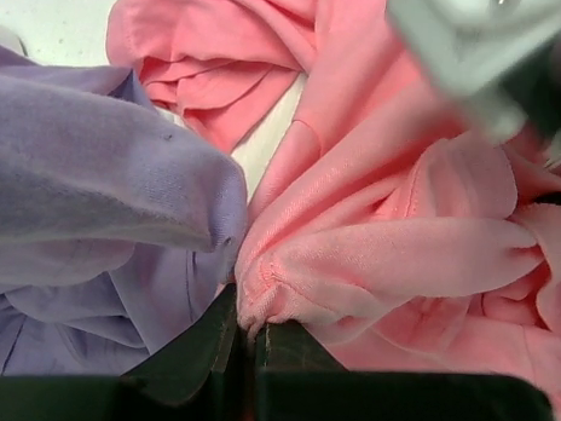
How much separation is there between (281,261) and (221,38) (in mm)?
205

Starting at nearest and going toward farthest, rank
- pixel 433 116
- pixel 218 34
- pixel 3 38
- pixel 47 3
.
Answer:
pixel 433 116 < pixel 218 34 < pixel 3 38 < pixel 47 3

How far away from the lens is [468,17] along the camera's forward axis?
94 mm

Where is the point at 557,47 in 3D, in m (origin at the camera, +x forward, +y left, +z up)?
(0.084, -0.048, 0.028)

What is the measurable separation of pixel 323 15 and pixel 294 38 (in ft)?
0.07

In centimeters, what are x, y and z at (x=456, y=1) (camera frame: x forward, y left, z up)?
(9.7, -3.5, 4.1)

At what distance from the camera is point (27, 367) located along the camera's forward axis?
1.009 ft

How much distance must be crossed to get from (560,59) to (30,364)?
13.32 inches

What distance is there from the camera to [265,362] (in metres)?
0.08

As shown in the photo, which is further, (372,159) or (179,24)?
(179,24)

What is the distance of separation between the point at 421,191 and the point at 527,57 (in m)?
0.07

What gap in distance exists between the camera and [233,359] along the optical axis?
9.3 cm

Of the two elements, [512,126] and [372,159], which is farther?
[372,159]

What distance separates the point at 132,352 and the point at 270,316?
0.730 feet

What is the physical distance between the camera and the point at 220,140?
29.9 centimetres

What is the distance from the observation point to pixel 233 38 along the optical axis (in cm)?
28.4

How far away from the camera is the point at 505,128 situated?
9.7 cm

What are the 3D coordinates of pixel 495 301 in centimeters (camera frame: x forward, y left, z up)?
(24.4, -11.1, -4.7)

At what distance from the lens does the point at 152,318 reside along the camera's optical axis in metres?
0.27

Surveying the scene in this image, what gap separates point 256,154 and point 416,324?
141mm

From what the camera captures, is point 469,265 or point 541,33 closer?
point 541,33

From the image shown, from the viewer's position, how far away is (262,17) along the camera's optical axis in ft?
0.91

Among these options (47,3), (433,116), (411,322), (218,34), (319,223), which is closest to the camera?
(319,223)
